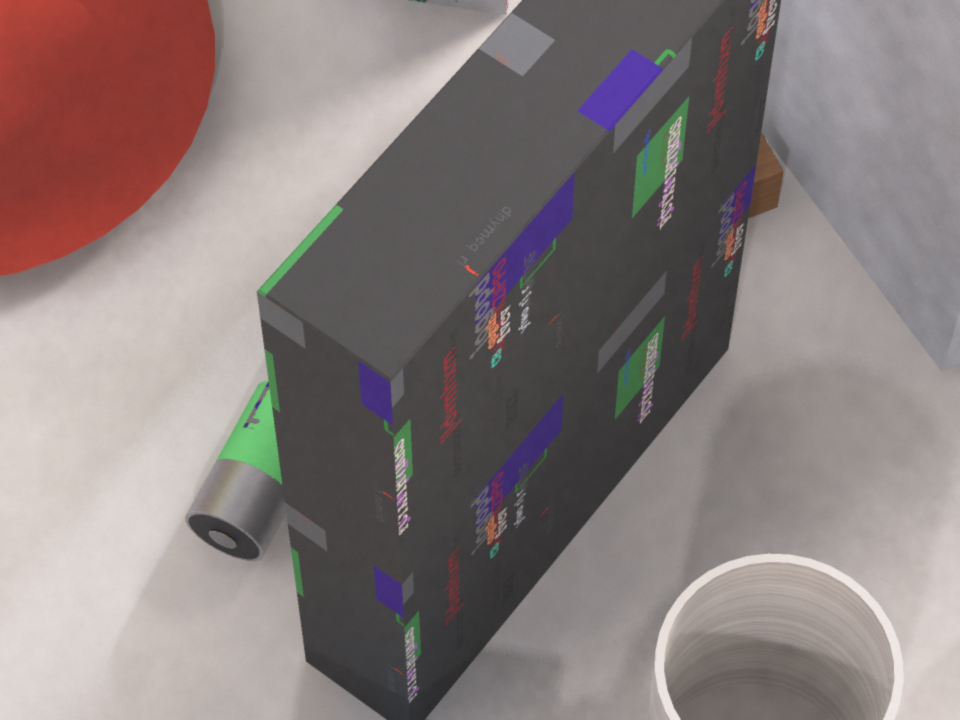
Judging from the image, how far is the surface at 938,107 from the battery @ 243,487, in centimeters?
Roughly 29 cm.

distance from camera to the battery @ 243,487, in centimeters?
Roughly 113 cm.

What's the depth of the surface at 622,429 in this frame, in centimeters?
Roughly 112 cm.

